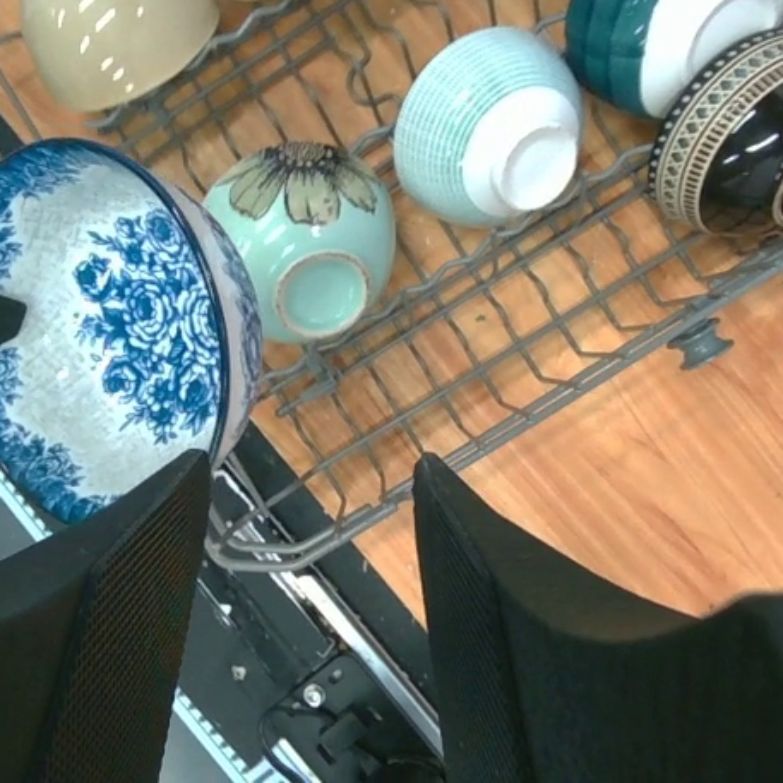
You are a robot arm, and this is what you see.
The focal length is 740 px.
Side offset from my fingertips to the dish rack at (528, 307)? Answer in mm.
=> Lining my fingers up with the dish rack at (528, 307) takes a sideways move of 126 millimeters to the right.
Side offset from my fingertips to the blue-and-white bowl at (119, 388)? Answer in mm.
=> Lining my fingers up with the blue-and-white bowl at (119, 388) takes a sideways move of 73 millimeters to the left.
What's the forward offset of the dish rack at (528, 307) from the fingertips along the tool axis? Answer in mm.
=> Only counting the approach direction, the dish rack at (528, 307) is forward of the fingertip plane by 250 millimeters.
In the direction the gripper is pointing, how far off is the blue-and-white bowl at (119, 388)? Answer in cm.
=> Measured along the approach axis, the fingertips are short of the blue-and-white bowl at (119, 388) by 8.4 centimeters.
